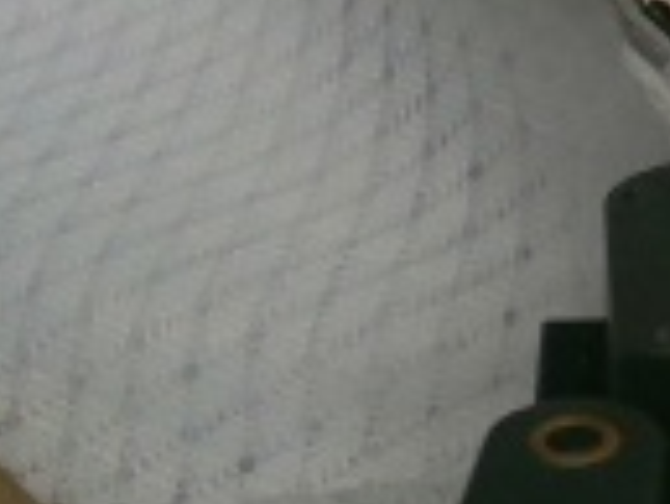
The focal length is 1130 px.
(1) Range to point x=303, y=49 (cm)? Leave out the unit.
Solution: 14.2
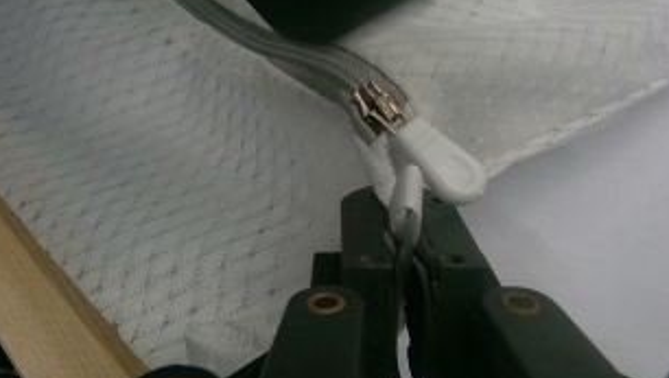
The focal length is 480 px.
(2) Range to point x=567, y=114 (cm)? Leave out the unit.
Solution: 15.2
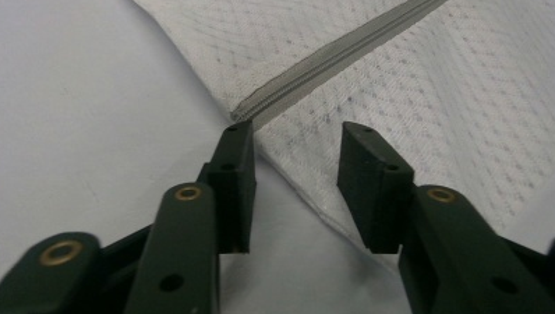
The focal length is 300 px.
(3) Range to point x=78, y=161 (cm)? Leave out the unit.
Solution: 11.4
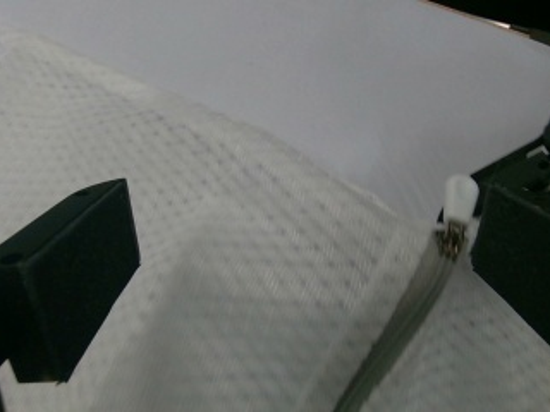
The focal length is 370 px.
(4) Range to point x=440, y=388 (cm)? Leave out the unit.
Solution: 13.9
